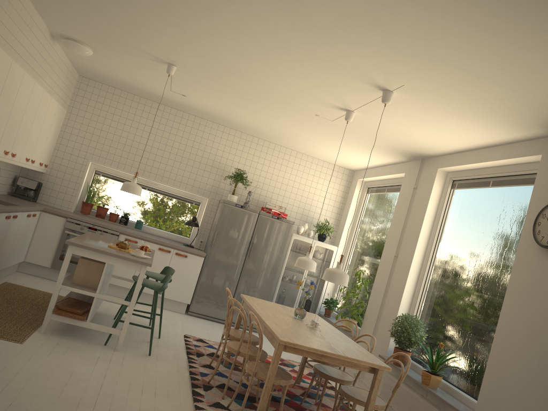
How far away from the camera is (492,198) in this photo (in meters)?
4.69

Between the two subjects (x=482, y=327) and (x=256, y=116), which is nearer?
(x=482, y=327)

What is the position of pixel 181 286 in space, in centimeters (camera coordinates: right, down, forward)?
(-133, 120, 680)

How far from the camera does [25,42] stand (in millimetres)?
4701

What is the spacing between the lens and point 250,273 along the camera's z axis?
7.06 m

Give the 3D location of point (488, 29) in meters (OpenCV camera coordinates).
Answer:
(1.21, -0.97, 2.67)

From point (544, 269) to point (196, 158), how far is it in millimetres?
5168

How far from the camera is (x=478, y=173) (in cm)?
497

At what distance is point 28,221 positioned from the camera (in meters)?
5.93

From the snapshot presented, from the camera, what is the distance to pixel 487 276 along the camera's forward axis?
442 centimetres

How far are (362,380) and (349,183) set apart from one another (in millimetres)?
3405

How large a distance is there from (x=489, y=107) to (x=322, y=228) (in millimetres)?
4084

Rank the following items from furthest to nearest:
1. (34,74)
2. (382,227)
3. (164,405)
(382,227) > (34,74) > (164,405)

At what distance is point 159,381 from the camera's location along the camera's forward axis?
398 centimetres

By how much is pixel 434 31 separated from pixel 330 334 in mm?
2637

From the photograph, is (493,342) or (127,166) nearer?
(493,342)

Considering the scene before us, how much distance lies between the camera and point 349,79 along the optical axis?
4022mm

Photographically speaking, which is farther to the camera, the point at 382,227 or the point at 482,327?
the point at 382,227

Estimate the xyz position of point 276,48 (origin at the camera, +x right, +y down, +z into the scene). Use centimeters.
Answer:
(2, -124, 384)

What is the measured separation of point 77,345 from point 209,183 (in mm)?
3653

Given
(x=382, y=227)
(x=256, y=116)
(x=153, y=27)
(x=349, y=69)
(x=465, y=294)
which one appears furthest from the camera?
(x=382, y=227)

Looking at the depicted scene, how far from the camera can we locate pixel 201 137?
7.44 m

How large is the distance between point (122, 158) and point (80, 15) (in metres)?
2.94
